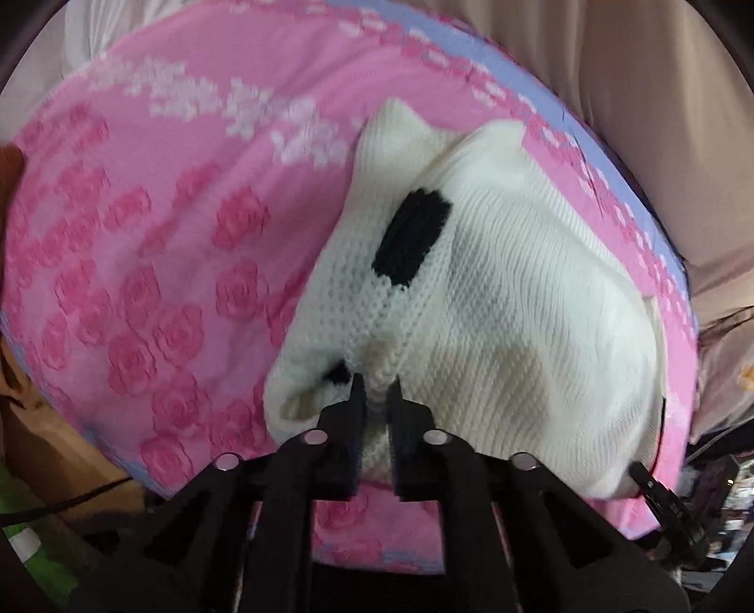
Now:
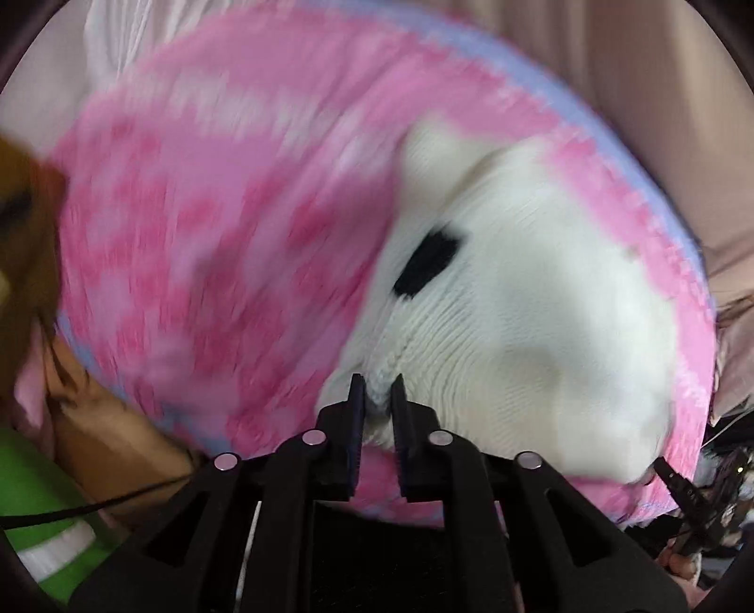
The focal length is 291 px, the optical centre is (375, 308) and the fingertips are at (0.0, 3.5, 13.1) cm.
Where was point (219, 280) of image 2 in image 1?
[136, 285]
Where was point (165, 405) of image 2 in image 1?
[83, 421]
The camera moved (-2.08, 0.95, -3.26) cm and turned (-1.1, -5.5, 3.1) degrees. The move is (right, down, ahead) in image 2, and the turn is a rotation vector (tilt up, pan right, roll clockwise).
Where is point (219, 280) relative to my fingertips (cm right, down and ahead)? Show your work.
In image 1: (136, 285)
Lens distortion: too large to triangulate
Depth ~ 16.3 cm
Right of the camera ~ -9.8 cm
Down from the camera ~ -1.8 cm
Offset = (right, down, depth) - fingertips = (-9.8, -1.8, 16.3) - (0.0, 3.5, 13.1) = (-9.8, -5.3, 3.2) cm
Would closing now pinch that exact spot? no
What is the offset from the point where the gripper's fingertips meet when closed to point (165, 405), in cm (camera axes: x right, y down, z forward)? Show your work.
In image 1: (83, 421)
Lens distortion: too large to triangulate
Depth ~ 13.8 cm
Right of the camera ~ -13.1 cm
Down from the camera ~ 6.1 cm
Offset = (right, down, depth) - fingertips = (-13.1, 6.1, 13.8) - (0.0, 3.5, 13.1) = (-13.1, 2.6, 0.7) cm
Would closing now pinch that exact spot? no
